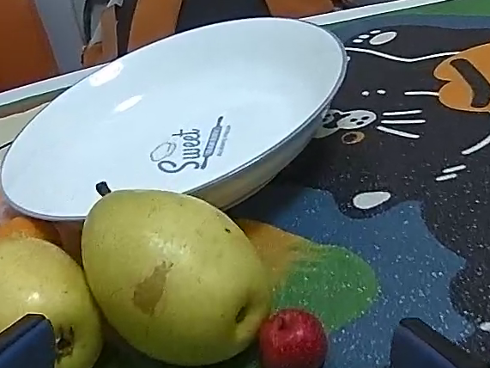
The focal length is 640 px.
[request] The green-yellow pear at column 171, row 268 stays put while the white bowl at column 204, row 113 is moved to it. Is that move closer to the camera or farther from the camera?
[reply] Closer.
[request] width of the green-yellow pear less than 34 mm?
[reply] No.
[request] in the photo, does the white bowl at column 204, row 113 have to go down or up to get to the green-yellow pear?
[reply] Down.
